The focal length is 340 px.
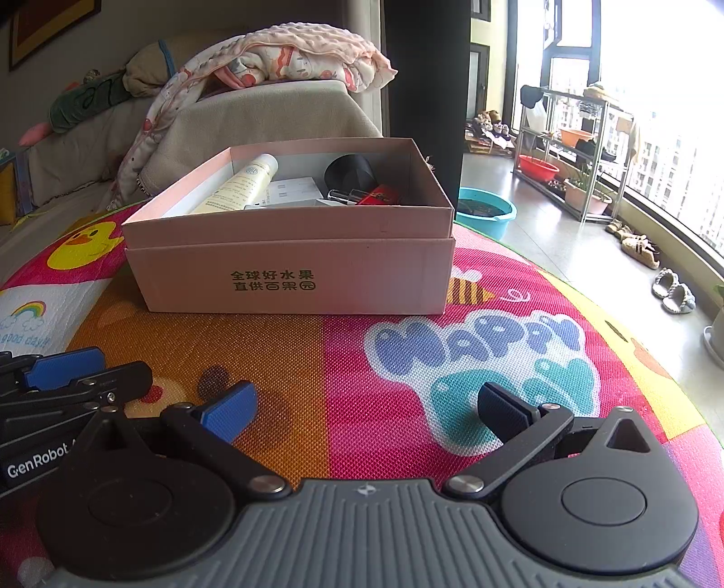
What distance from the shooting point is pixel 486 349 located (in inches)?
7.02

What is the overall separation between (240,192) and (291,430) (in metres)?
0.204

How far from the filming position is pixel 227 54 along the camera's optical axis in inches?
13.83

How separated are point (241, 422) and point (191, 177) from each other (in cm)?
22.0

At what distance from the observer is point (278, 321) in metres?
0.197

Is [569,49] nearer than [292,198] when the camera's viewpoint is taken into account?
No

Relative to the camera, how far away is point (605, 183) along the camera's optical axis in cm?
162.8

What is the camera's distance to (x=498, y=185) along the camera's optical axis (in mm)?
2088

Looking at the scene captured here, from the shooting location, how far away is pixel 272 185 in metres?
0.313

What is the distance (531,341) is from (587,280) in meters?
1.350

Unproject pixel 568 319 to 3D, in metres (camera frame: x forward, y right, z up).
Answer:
(0.206, 0.142, -0.009)

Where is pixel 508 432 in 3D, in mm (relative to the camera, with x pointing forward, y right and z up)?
(104, 50, -44)

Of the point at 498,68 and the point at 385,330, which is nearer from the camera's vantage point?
the point at 385,330

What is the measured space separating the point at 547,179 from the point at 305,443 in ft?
8.359

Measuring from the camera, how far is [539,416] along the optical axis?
9.0 cm

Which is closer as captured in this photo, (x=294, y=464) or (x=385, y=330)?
(x=294, y=464)

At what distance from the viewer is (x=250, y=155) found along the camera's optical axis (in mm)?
314

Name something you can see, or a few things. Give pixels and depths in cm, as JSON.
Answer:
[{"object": "cream tube", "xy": [240, 185], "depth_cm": 26.7}]
